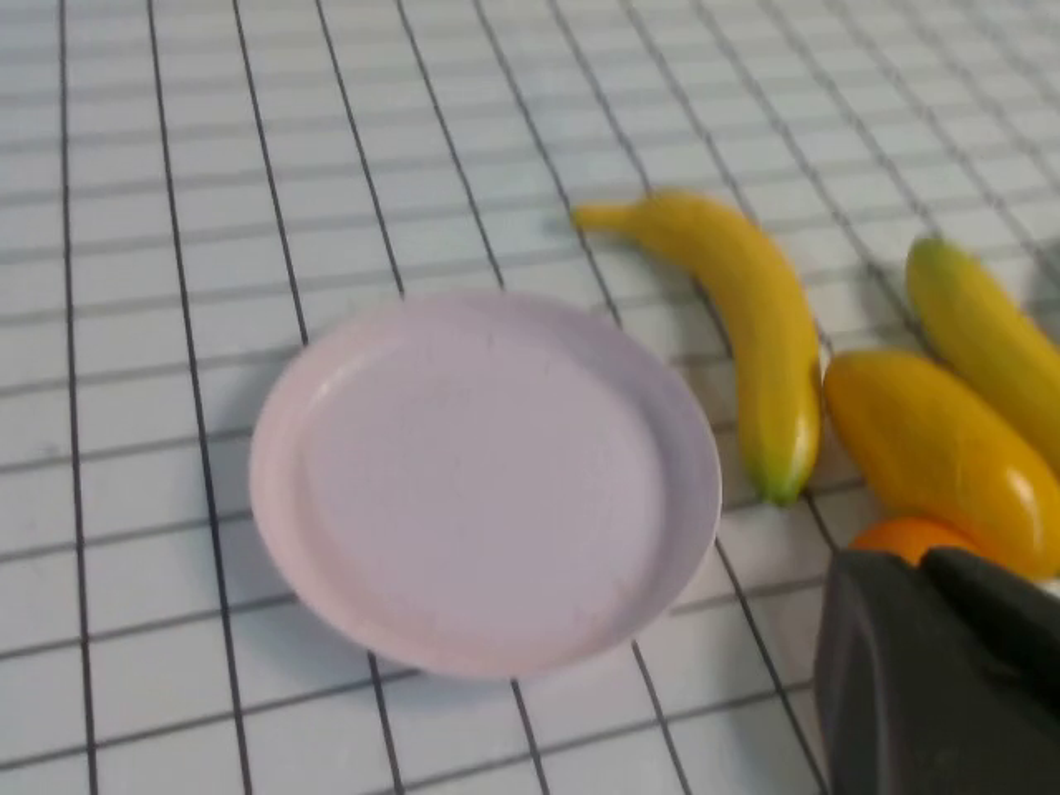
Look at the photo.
Considering only the image's vertical axis, to reach the banana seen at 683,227, which way does the pink plate seen at 487,476 need to move?
(A) down (B) up

B

Given a maximum jaw aperture of 3 inches, is the pink plate seen at 487,476 narrow enough to be grasped between the jaws?
(A) Yes (B) No

B

Which direction, right or left, gets the pink plate seen at 487,476 over to the banana?
(A) right (B) left

A

Compared to the banana, is the fruit seen at 936,454 more to the left or to the right in this photo?
(A) right (B) left

A

Should the fruit seen at 936,454 go down or up in the frame in order to reach the banana?
(A) up (B) down

A

